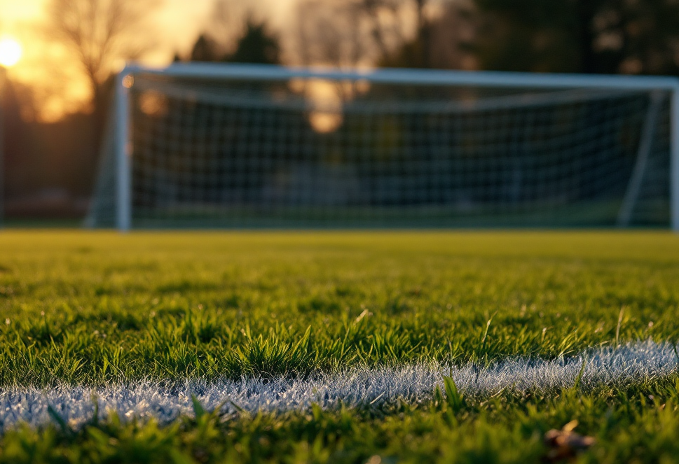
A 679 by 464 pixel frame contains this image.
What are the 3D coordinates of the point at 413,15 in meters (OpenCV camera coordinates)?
(2.92, -8.59, 26.54)

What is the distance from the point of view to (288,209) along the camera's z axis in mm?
19182

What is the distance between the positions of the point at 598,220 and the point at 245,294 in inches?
643

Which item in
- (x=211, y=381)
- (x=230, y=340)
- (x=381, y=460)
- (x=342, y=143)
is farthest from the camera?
(x=342, y=143)

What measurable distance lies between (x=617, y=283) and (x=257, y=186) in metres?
19.2

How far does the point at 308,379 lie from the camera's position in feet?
5.23

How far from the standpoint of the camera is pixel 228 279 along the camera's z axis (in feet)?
11.9

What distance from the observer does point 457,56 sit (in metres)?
27.2

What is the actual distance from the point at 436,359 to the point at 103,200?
50.5ft

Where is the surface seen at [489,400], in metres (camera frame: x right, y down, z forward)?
(0.32, 0.36, 1.42)

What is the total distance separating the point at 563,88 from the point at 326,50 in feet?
36.3

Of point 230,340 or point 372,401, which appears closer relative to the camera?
point 372,401

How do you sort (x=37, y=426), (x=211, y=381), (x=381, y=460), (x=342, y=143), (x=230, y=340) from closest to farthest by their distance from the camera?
(x=381, y=460), (x=37, y=426), (x=211, y=381), (x=230, y=340), (x=342, y=143)

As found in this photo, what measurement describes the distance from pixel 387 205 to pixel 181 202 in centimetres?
626

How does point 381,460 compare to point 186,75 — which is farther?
point 186,75

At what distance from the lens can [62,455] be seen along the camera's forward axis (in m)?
1.12

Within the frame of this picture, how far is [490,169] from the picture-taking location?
19064 millimetres

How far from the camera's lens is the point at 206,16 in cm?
2859

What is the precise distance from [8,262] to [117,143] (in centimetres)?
654

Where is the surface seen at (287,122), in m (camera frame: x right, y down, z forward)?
(-1.69, -3.57, 22.05)

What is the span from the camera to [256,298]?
2.85 metres

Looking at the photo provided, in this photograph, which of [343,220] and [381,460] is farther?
[343,220]

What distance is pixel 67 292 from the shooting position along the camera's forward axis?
10.2ft
